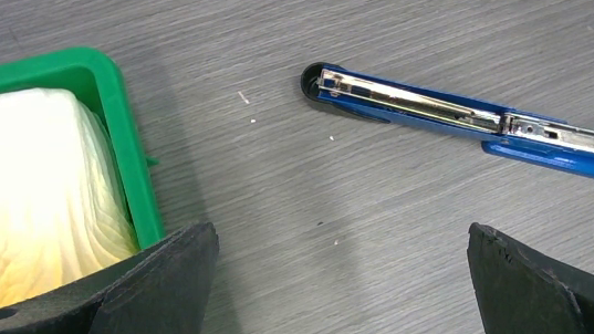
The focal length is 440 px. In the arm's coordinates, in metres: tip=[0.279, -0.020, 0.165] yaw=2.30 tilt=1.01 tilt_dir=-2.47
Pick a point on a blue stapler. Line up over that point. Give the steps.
Blue stapler: pixel (516, 134)
Where the gripper would land: (321, 235)
Offset right in the picture ~ 0.131 m
Offset up in the picture ~ 0.069 m
Picture right, in the arm's axes = (cos(yaw), sin(yaw)) = (cos(2.30), sin(2.30)) = (-0.666, 0.746)
Picture up, in the arm's axes = (-sin(yaw), cos(yaw)) = (-0.746, -0.666)
Move = offset right * picture right + offset up * picture up = 0.131 * (-0.666, 0.746) + 0.069 * (-0.746, -0.666) = (-0.139, 0.052) m
New position = tip + move = (0.279, -0.020) + (-0.139, 0.052) = (0.140, 0.032) m
Length of the move = sqrt((-0.139)**2 + 0.052**2) = 0.148 m
Lined up before moving (within 0.02 m)? 0.148 >= 0.02, so no
